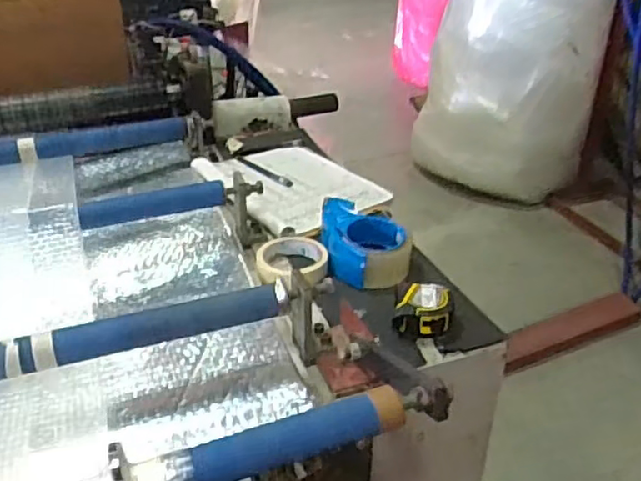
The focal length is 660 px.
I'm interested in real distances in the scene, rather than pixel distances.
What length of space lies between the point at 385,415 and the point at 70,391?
0.30 metres

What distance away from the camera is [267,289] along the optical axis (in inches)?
26.42

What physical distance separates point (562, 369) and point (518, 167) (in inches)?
39.88

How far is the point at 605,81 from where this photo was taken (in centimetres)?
237.3

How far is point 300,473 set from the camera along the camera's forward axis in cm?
70.8

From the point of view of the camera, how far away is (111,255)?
915mm

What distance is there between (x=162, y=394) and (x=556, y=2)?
6.485 ft

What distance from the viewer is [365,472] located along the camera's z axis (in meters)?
0.75

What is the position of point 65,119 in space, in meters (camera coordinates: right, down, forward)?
(-0.456, -0.215, 1.164)

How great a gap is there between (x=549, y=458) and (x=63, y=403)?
1358mm

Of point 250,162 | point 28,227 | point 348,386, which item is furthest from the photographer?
point 250,162

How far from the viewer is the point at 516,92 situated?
2.36 m

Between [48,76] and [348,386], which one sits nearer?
[348,386]

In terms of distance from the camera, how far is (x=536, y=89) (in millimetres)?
2323

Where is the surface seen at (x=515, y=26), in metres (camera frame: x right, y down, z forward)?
(0.660, -0.726, 2.300)

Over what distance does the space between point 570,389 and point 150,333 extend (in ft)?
4.27

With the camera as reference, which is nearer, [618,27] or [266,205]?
[266,205]

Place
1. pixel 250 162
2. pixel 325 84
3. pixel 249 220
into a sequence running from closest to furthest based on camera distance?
1. pixel 249 220
2. pixel 250 162
3. pixel 325 84

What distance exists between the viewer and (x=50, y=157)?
1.04 metres

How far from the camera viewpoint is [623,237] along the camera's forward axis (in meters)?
2.10

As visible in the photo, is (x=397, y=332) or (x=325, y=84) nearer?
(x=397, y=332)

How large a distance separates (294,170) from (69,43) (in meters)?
0.51

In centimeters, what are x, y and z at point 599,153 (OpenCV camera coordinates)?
(109.7, -33.9, 266.4)
